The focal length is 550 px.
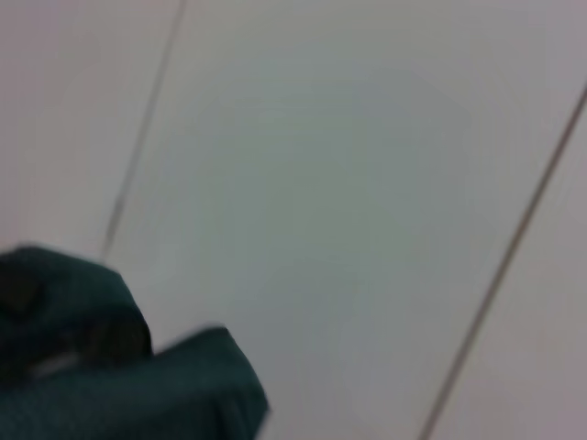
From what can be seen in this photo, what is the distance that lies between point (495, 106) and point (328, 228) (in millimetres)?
147

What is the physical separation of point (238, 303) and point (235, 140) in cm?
14.1

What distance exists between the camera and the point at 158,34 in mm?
531

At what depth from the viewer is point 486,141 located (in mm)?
364

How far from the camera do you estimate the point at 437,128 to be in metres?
0.382

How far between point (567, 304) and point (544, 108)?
121mm

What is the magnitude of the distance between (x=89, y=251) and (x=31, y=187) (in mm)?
128

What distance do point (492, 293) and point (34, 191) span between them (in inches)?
20.54

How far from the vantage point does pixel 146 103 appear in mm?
541

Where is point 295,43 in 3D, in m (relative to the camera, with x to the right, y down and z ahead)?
(-0.003, -0.142, 0.445)

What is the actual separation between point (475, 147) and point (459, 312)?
0.111 meters

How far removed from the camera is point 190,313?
19.95 inches

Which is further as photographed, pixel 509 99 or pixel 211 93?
pixel 211 93

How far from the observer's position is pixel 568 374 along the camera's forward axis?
13.41 inches

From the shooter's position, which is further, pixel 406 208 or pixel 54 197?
pixel 54 197

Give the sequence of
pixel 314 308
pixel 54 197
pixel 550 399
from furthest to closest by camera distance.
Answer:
pixel 54 197, pixel 314 308, pixel 550 399

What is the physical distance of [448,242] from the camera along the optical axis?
378 millimetres

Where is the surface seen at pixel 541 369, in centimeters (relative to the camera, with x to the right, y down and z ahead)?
(15.0, 9.2, 34.9)

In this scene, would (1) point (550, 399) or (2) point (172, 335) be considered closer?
(1) point (550, 399)

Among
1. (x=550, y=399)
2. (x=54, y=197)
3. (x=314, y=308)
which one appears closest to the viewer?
(x=550, y=399)

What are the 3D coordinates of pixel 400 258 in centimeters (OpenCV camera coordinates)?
(7.2, 2.6, 39.7)

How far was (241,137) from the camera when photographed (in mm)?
476

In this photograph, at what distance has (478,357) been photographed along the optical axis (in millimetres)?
369
